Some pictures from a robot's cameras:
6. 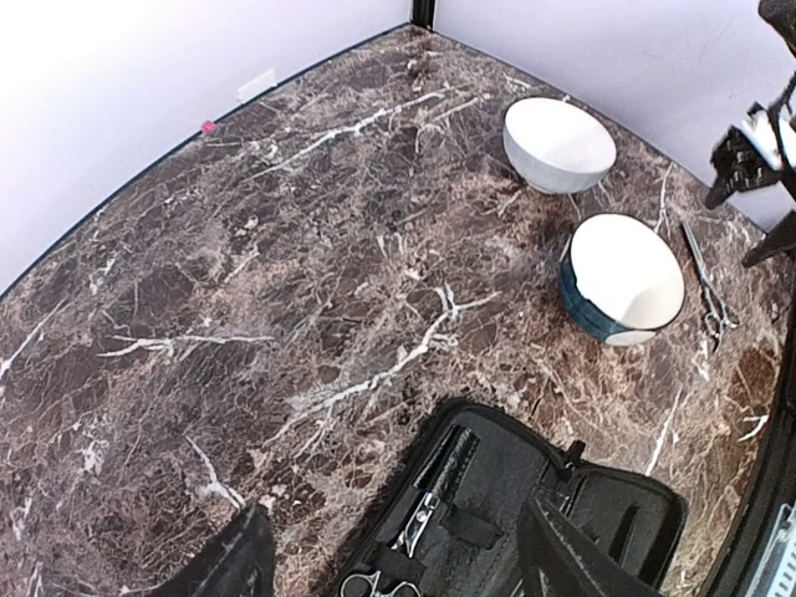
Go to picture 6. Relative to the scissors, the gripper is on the left.
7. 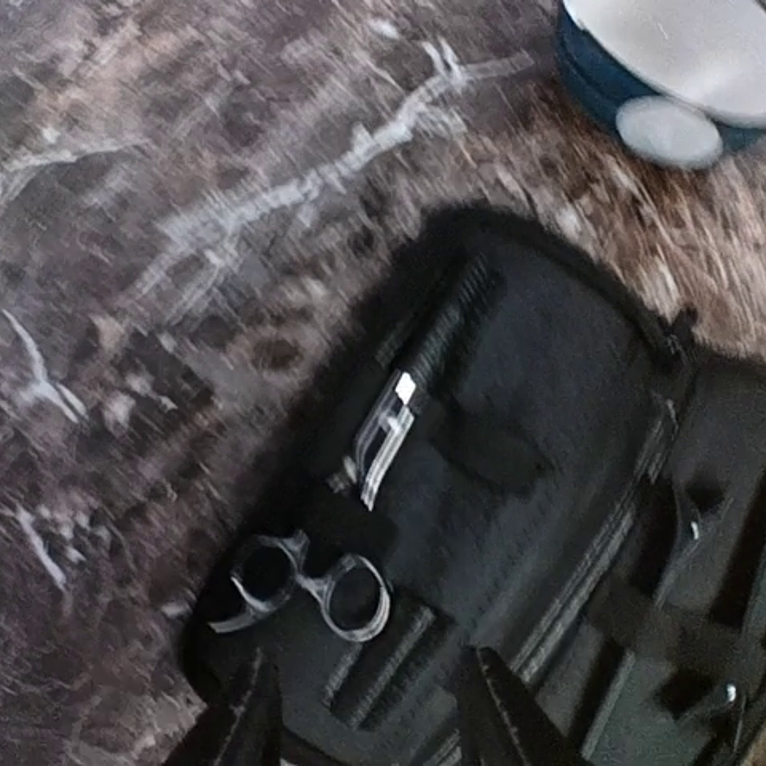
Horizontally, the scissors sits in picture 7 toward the left.
